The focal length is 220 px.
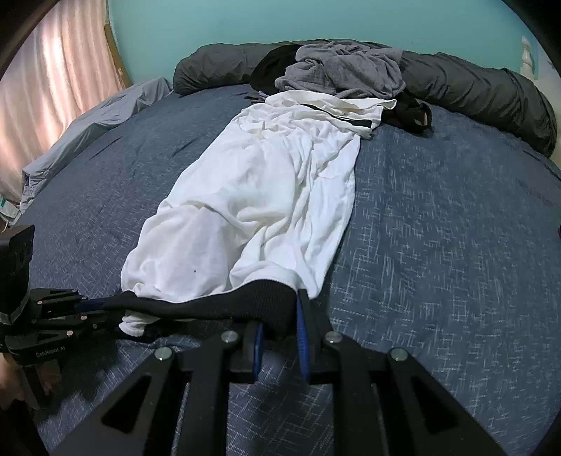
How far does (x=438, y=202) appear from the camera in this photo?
210 millimetres

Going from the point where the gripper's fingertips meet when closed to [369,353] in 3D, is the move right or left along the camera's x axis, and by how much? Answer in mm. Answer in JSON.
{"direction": "right", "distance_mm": 33}

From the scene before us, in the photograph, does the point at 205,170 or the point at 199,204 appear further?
the point at 205,170

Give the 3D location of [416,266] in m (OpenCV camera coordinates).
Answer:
(0.123, 0.024, 0.166)

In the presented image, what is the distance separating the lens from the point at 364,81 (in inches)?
15.16

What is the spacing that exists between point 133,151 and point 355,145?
1.719 ft

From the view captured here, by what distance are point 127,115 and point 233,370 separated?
1302 mm

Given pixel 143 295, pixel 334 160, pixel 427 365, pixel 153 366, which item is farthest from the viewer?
pixel 334 160

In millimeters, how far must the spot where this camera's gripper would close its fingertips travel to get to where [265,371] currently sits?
57

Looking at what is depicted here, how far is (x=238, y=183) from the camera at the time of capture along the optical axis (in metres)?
0.188

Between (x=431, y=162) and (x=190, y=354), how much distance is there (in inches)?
14.85

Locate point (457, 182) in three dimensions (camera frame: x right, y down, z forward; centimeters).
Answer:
(26.3, -8.5, 23.1)

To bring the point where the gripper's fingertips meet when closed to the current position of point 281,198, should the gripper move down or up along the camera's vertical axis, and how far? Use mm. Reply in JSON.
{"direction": "up", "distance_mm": 75}

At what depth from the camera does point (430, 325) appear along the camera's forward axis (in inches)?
5.15

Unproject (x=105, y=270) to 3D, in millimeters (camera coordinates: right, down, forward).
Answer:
(-216, 37, 201)

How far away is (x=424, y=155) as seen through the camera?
27.9cm

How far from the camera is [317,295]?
149 millimetres

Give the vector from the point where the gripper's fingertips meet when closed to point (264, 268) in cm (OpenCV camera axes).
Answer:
(-1.1, -1.8, 0.8)

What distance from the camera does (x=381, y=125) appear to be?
356 mm

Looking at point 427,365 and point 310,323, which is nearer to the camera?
point 310,323

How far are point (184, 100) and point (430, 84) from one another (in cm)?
96.3

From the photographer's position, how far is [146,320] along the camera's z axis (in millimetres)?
141

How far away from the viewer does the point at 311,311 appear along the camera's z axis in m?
0.099

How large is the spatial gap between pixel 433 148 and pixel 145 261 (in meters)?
0.462

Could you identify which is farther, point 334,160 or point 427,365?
point 334,160

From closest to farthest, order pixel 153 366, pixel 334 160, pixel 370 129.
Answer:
pixel 153 366, pixel 334 160, pixel 370 129

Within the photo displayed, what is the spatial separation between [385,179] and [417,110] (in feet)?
0.839
